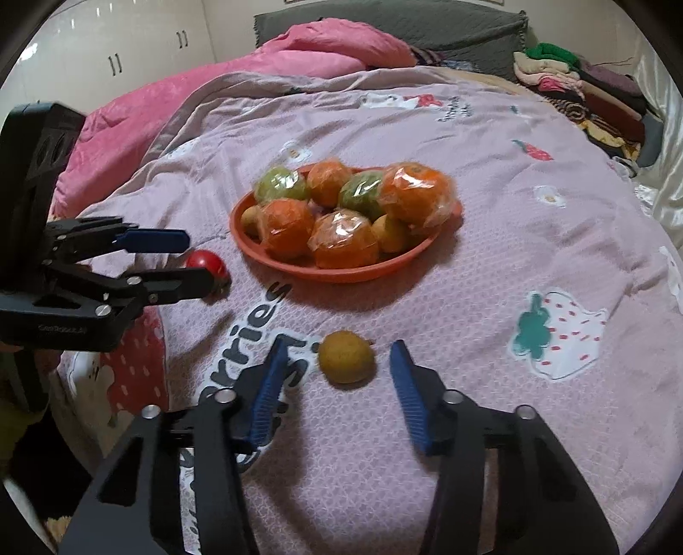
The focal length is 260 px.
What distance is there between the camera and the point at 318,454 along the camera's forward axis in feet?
0.31

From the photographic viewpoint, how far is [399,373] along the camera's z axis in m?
0.10

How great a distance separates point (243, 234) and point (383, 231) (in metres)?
0.10

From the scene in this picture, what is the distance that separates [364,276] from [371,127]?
0.25 meters

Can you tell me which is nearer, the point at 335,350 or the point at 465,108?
the point at 335,350

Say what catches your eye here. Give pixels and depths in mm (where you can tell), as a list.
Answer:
- orange plate [342,271]: 124 mm
- small yellow-brown fruit [347,357]: 111 mm
- lilac bedspread [491,265]: 136 mm
- red tomato [207,263]

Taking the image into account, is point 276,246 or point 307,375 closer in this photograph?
point 307,375

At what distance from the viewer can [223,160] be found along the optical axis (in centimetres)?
25.7

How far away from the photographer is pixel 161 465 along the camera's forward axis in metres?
0.04

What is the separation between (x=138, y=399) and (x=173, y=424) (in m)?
0.09

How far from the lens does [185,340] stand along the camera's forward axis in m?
0.14

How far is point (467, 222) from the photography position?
162 millimetres

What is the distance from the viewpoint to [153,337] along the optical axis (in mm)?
141

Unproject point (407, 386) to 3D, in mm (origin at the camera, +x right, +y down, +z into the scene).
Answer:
(25, 39, 89)

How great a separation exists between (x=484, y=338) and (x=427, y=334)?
0.097ft

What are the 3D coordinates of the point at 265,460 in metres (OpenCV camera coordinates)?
(-0.033, 0.081, 0.096)

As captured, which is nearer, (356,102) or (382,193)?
(382,193)

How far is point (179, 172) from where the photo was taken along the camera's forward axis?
29.5 centimetres
